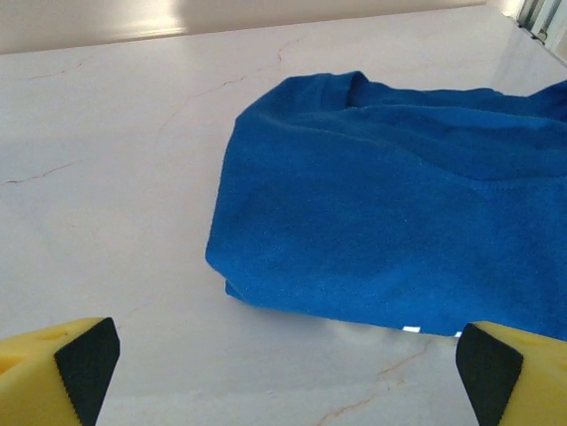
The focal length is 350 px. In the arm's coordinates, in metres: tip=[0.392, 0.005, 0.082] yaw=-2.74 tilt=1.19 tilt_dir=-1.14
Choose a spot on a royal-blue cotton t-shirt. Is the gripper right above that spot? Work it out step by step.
Royal-blue cotton t-shirt: pixel (380, 231)
Going straight down, the gripper lands at: (297, 402)
Gap right in the image ≈ 0.038 m
Gap up in the image ≈ 0.053 m
Image right, in the arm's axes = (cos(yaw), sin(yaw)) = (cos(-2.74), sin(-2.74)) = (-0.920, -0.391)
Image up, in the arm's axes = (-sin(yaw), cos(yaw)) = (0.391, -0.920)
Move = gap right × image right + gap up × image up = 0.038 × (-0.920, -0.391) + 0.053 × (0.391, -0.920) = (-0.014, -0.064) m
Goal = tip + move = (0.392, 0.005) + (-0.014, -0.064) = (0.378, -0.059) m
Distance to move = √((-0.014)² + (-0.064)²) = 0.066 m
Lined up (within 0.02 m)? 0.066 ≥ 0.02, so no
